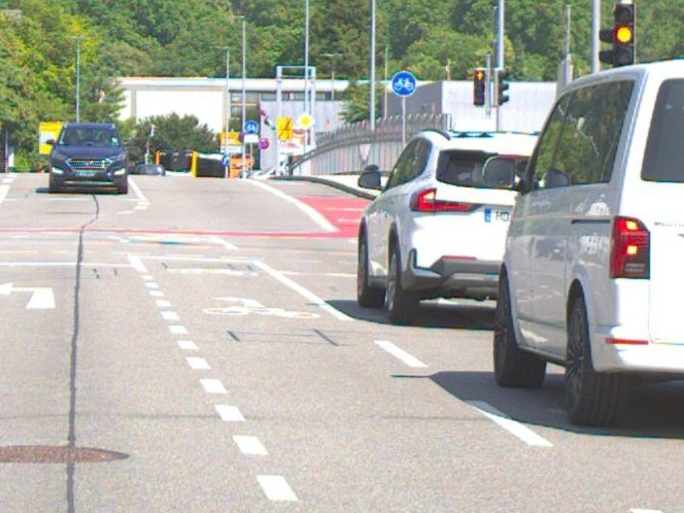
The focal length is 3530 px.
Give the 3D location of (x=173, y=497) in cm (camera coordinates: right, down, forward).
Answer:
(-67, 95, 1404)

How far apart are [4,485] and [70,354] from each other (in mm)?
8167

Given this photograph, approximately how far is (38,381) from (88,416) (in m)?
2.35

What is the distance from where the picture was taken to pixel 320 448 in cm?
1649

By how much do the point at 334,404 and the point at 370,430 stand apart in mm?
1649

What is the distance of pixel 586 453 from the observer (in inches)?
667

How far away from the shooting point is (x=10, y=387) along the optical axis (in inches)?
778

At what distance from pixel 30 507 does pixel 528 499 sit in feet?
7.23

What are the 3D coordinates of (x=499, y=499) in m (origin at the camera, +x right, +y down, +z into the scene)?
(0.64, 0.99, 14.53)

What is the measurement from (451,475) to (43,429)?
2555 mm

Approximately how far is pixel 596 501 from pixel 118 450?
2.39m

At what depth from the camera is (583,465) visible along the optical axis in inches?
639

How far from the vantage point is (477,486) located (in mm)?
14920

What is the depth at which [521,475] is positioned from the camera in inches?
612

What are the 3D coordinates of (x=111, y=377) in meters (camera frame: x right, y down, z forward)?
(-1.34, 0.70, 20.51)

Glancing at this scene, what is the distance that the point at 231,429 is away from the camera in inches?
685

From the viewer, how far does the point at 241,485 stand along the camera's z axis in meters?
14.6

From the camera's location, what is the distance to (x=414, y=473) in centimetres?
1554
